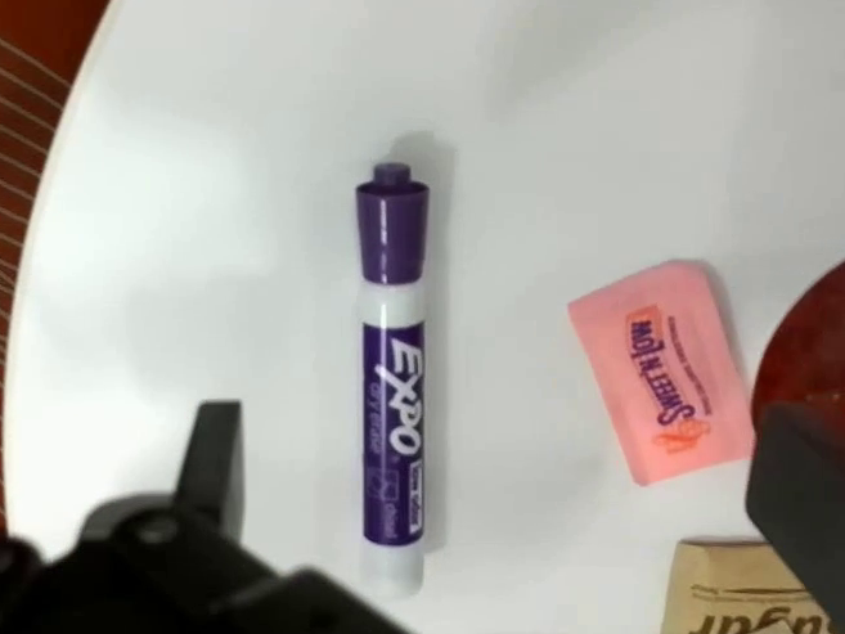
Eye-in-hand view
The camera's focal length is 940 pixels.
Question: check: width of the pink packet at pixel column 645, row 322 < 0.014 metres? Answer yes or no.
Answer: no

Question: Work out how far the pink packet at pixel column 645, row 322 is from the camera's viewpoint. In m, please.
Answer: 0.250 metres

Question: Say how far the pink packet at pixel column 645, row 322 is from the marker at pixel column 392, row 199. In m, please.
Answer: 0.080 metres

